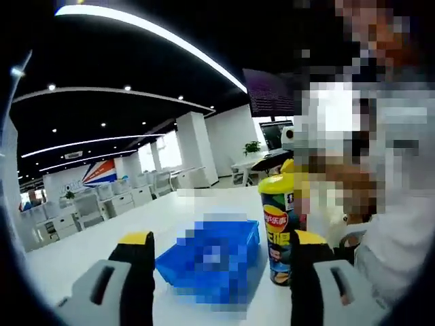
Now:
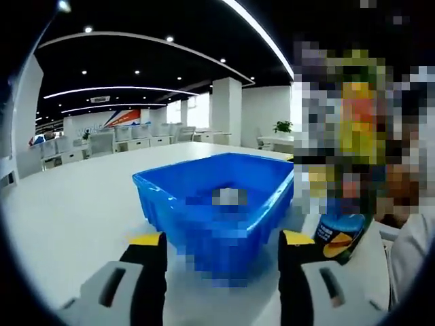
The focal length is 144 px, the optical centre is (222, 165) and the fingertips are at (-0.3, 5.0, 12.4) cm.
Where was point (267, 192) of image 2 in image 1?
[238, 245]
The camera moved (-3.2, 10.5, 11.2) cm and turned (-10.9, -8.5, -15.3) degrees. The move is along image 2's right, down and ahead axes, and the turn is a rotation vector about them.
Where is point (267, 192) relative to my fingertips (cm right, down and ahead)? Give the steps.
Match in image 1: (238, 245)
Lens distortion: too large to triangulate
Depth by eye ≈ 27.8 cm
Right of the camera ≈ 9.2 cm
Down from the camera ≈ 5.4 cm
Offset = (right, down, depth) - fingertips = (9.2, 5.4, 27.8) - (-0.3, 5.0, 12.4) = (9.5, 0.4, 15.4) cm
Would closing now pinch that exact spot? no
